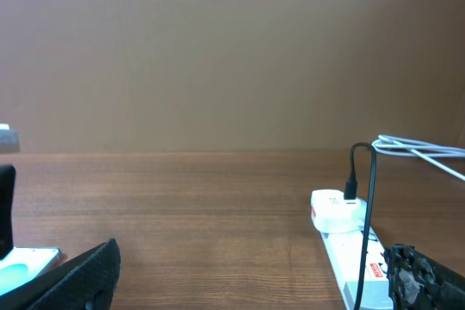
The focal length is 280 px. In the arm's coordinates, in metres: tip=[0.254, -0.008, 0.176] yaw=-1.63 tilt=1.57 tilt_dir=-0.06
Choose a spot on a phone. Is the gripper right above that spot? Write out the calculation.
Phone: pixel (27, 262)
Going straight down, the gripper lands: below the image
Error right in the image ≈ -0.269 m
Error up in the image ≈ 0.172 m
Image right, in the arm's axes = (cos(yaw), sin(yaw)) = (cos(-1.63), sin(-1.63)) = (-0.059, -0.998)
Image up, in the arm's axes = (-sin(yaw), cos(yaw)) = (0.998, -0.059)
Move = error right × image right + error up × image up = -0.269 × (-0.059, -0.998) + 0.172 × (0.998, -0.059) = (0.188, 0.258) m
Goal = tip + move = (0.254, -0.008) + (0.188, 0.258) = (0.442, 0.250) m
Distance to move = √(0.188² + 0.258²) = 0.319 m
Lined up (within 0.02 m)? 0.319 ≥ 0.02, so no
